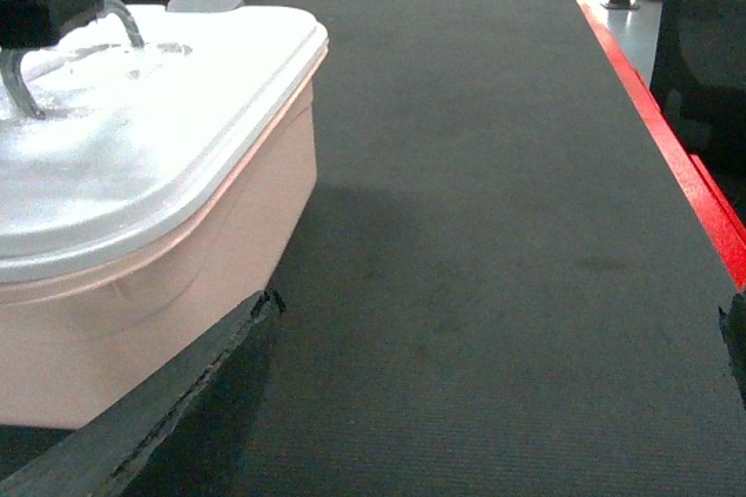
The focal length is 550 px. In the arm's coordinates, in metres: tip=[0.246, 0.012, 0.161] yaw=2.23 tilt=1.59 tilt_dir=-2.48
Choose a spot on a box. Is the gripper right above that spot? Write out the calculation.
Box: at (150, 252)
Going straight down, the gripper lands: below the image
Error right in the image ≈ -0.134 m
Error up in the image ≈ 0.108 m
Image right, in the arm's axes = (cos(yaw), sin(yaw)) = (cos(2.23), sin(2.23)) = (-0.612, 0.790)
Image up, in the arm's axes = (-sin(yaw), cos(yaw)) = (-0.790, -0.612)
Move = error right × image right + error up × image up = -0.134 × (-0.612, 0.790) + 0.108 × (-0.790, -0.612) = (-0.003, -0.172) m
New position = tip + move = (0.246, 0.012) + (-0.003, -0.172) = (0.243, -0.160) m
Distance to move = √((-0.003)² + (-0.172)²) = 0.172 m
Lined up (within 0.02 m)? 0.172 ≥ 0.02, so no
